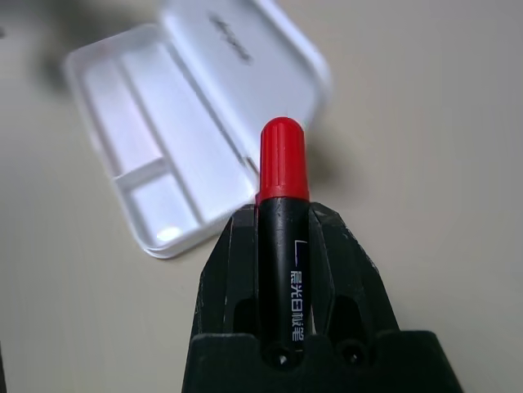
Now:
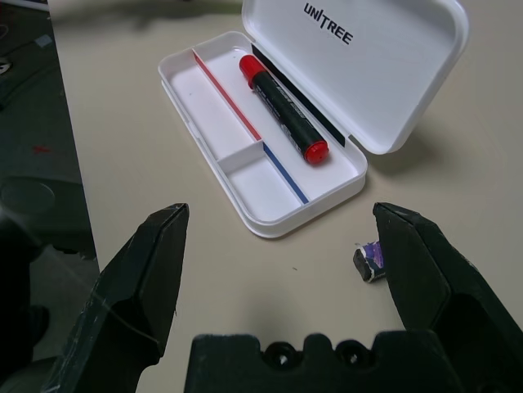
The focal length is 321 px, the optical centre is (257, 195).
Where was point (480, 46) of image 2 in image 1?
[394, 57]
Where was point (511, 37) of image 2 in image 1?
[423, 50]
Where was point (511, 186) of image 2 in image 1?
[391, 209]
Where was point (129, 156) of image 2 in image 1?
[31, 164]
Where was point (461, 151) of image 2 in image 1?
[354, 172]
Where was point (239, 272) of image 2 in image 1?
[130, 291]
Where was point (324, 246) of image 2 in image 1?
hidden
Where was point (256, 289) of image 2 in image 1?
[144, 308]
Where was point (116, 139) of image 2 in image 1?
[18, 143]
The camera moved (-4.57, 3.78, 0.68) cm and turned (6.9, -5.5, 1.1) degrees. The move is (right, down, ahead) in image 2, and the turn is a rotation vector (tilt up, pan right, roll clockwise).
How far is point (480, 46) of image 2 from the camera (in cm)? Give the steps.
Match in image 1: (394, 57)
Lens distortion: small
Without the rotation = (394, 57) rotated by (-6.9, 5.5, -1.1) degrees = (423, 93)
Disparity in x = 423 - 480 = -57 px
Pixels from centre = 423 - 257 = 166 px
Depth = (focal length * move right - pixels from centre * move ahead) / disparity = (321 * (-4.57) - 166 * 0.68) / (-57) = (-1466.97 - 112.88) / (-57) = -1579.85 / (-57) = 27.7 cm
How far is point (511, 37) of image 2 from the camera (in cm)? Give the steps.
Match in image 1: (423, 50)
Lens distortion: small
Without the rotation = (423, 50) rotated by (-6.9, 5.5, -1.1) degrees = (453, 84)
Disparity in x = 453 - 511 = -58 px
Pixels from centre = 453 - 257 = 196 px
Depth = (focal length * move right - pixels from centre * move ahead) / disparity = (321 * (-4.57) - 196 * 0.68) / (-58) = (-1466.97 - 133.28) / (-58) = -1600.25 / (-58) = 27.6 cm
